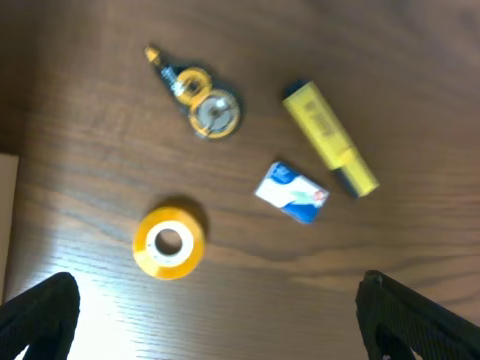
[request] How should the yellow highlighter at (328, 139) be displaced, using the camera's left/right, up/down and forward/back directions, so that it sits where the yellow tape roll at (167, 243) is? Give it in cm.
[reply] left 13.6, down 8.7, back 0.3
[request] Relative to the small blue-and-white packet, is the gripper on the left side?
[reply] Yes.
